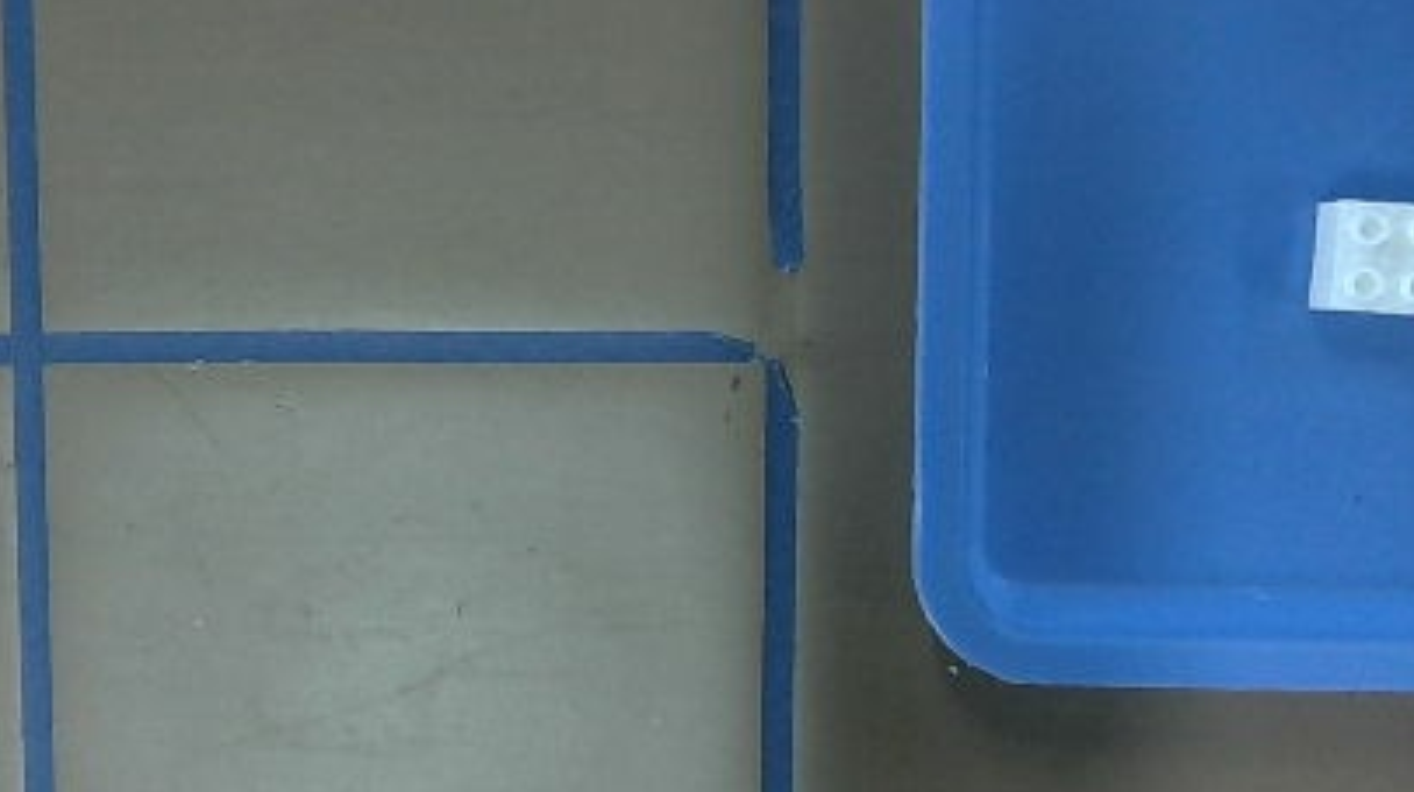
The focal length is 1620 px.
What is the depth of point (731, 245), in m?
0.505
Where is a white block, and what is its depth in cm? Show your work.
Pixel: (1384, 252)
Edge pixels: (1378, 311), (1383, 203)
Span in the image = √((1383 - 1378)² + (311 - 203)²) = 108 px
True span ≈ 3.1 cm
Depth = focal length × true span / span in the image = 1620 × 3.1 / 108 = 46.5 cm
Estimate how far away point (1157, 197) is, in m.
0.495
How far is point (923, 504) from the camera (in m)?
0.476
